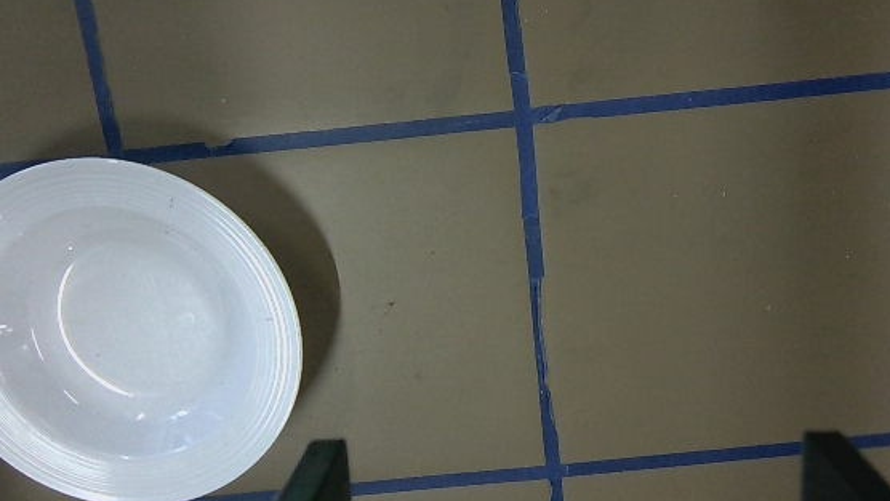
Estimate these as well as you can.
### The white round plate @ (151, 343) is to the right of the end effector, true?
No.

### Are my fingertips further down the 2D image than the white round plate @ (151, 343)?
Yes.

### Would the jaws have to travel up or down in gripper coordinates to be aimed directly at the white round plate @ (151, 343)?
Down.

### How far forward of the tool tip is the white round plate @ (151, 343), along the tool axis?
About 0.305 m.

